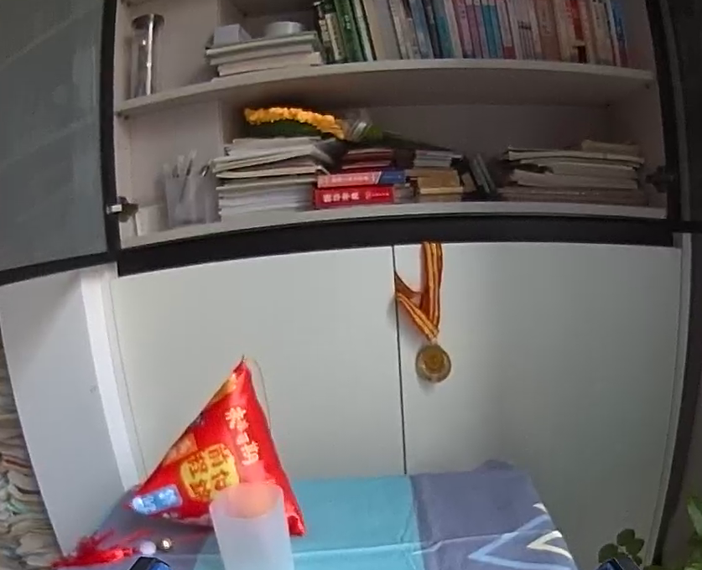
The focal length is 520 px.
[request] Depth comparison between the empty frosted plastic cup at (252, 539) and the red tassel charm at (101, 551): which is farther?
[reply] red tassel charm
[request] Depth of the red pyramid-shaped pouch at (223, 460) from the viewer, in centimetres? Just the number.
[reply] 53.3
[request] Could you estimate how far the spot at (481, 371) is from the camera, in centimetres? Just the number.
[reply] 85.4
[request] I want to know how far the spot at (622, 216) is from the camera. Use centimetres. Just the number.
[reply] 82.5
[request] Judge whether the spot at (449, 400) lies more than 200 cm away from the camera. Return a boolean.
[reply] False
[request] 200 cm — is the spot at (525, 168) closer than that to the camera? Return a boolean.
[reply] True
